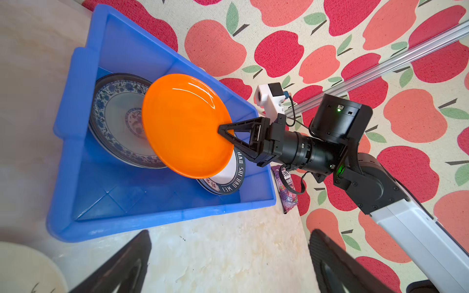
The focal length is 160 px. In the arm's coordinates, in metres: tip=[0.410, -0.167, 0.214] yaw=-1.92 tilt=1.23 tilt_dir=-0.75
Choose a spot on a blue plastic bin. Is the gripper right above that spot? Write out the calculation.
Blue plastic bin: pixel (111, 196)
Where the gripper would land: (111, 250)
Error right in the picture ≈ -0.022 m
Error up in the picture ≈ 0.057 m
Picture right, in the arm's axes = (cos(yaw), sin(yaw)) = (cos(-1.92), sin(-1.92)) = (-0.342, -0.940)
Picture up, in the arm's axes = (-sin(yaw), cos(yaw)) = (0.940, -0.342)
Move = error right × picture right + error up × picture up = -0.022 × (-0.342, -0.940) + 0.057 × (0.940, -0.342) = (0.061, 0.001) m
Target = tip + move = (0.410, -0.167) + (0.061, 0.001) = (0.471, -0.166) m
Distance to move = √(0.061² + 0.001²) = 0.061 m
Lined up (within 0.02 m)? 0.061 ≥ 0.02, so no
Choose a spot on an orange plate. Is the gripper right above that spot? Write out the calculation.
Orange plate: pixel (184, 112)
Where the gripper would land: (111, 250)
Error right in the picture ≈ 0.016 m
Error up in the picture ≈ 0.173 m
Picture right, in the arm's axes = (cos(yaw), sin(yaw)) = (cos(-1.92), sin(-1.92)) = (-0.342, -0.940)
Picture up, in the arm's axes = (-sin(yaw), cos(yaw)) = (0.940, -0.342)
Move = error right × picture right + error up × picture up = 0.016 × (-0.342, -0.940) + 0.173 × (0.940, -0.342) = (0.157, -0.074) m
Target = tip + move = (0.410, -0.167) + (0.157, -0.074) = (0.567, -0.241) m
Distance to move = √(0.157² + (-0.074)²) = 0.174 m
Lined up (within 0.02 m)? 0.174 ≥ 0.02, so no
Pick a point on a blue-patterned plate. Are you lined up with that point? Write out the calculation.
Blue-patterned plate: pixel (116, 126)
Where the gripper would land: (111, 250)
Error right in the picture ≈ -0.052 m, after correcting for the viewing angle (in raw pixels, the point is right of the landing spot)
Error up in the picture ≈ 0.137 m
Picture right, in the arm's axes = (cos(yaw), sin(yaw)) = (cos(-1.92), sin(-1.92)) = (-0.342, -0.940)
Picture up, in the arm's axes = (-sin(yaw), cos(yaw)) = (0.940, -0.342)
Move = error right × picture right + error up × picture up = -0.052 × (-0.342, -0.940) + 0.137 × (0.940, -0.342) = (0.147, 0.002) m
Target = tip + move = (0.410, -0.167) + (0.147, 0.002) = (0.557, -0.165) m
Distance to move = √(0.147² + 0.002²) = 0.147 m
Lined up (within 0.02 m)? 0.147 ≥ 0.02, so no
